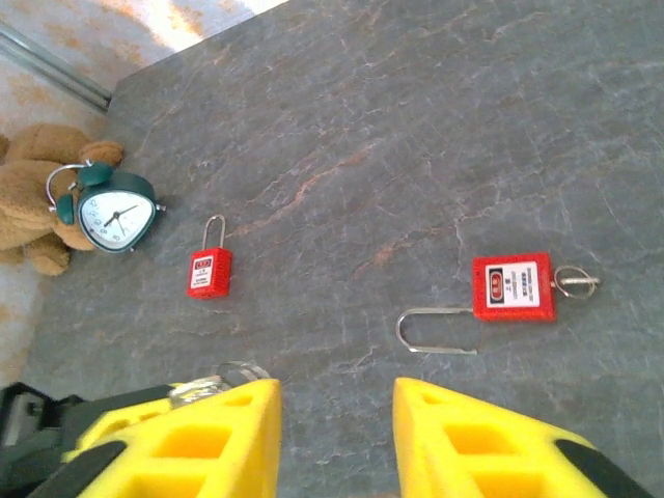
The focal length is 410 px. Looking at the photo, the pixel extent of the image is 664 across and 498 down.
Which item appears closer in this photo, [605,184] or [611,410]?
[611,410]

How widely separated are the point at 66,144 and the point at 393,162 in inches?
20.24

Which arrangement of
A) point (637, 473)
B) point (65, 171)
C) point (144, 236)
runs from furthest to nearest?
point (144, 236), point (65, 171), point (637, 473)

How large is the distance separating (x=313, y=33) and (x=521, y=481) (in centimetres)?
48.9

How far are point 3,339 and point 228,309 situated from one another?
0.46 m

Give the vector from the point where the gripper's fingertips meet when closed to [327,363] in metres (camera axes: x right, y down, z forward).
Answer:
(-0.007, 0.057, 0.224)

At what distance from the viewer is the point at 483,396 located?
0.832 ft

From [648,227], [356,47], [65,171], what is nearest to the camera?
[648,227]

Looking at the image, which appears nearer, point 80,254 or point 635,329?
point 635,329

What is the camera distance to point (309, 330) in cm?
33.6

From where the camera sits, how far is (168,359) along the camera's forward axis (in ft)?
1.36

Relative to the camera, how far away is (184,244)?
0.46 meters

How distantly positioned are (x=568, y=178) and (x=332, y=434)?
9.58 inches

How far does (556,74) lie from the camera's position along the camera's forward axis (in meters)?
0.29

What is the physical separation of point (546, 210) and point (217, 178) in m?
0.34

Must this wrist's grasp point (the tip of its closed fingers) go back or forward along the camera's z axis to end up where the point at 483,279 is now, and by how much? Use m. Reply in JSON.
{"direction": "forward", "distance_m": 0.163}

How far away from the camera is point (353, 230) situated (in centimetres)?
34.5

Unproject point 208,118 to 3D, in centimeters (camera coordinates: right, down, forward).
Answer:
(-16.4, -16.2, 51.6)

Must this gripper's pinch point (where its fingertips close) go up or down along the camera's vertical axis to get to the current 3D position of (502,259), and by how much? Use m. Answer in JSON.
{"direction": "up", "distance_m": 0.026}

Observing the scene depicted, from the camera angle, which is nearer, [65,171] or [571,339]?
[571,339]

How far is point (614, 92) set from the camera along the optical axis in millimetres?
270

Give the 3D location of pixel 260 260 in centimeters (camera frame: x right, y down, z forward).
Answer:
(-7.2, 1.5, 39.0)

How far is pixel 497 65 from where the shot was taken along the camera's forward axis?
32.3 centimetres

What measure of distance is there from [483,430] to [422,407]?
0.01 m

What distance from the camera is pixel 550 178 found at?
0.899 ft

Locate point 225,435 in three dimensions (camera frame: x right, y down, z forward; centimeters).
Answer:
(-1.9, 3.3, 7.0)

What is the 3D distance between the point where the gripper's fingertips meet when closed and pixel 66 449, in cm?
11.2
